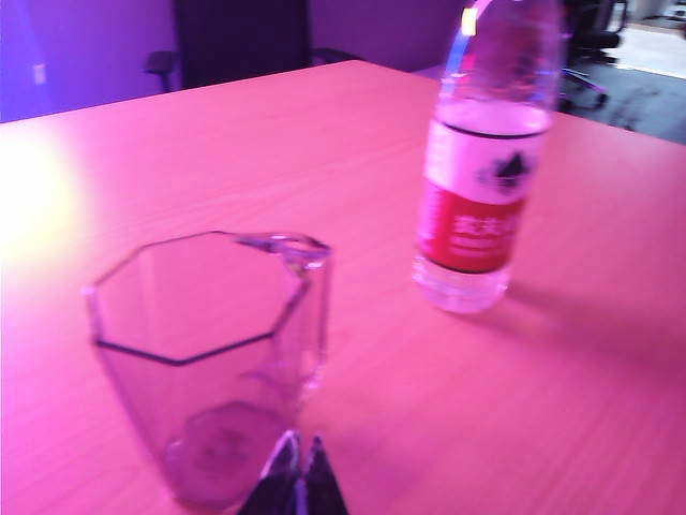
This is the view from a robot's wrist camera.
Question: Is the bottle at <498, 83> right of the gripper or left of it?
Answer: Right.

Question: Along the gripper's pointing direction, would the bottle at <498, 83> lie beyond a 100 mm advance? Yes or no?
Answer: Yes.

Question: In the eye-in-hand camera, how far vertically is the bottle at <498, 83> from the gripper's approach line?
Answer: 37 mm up.

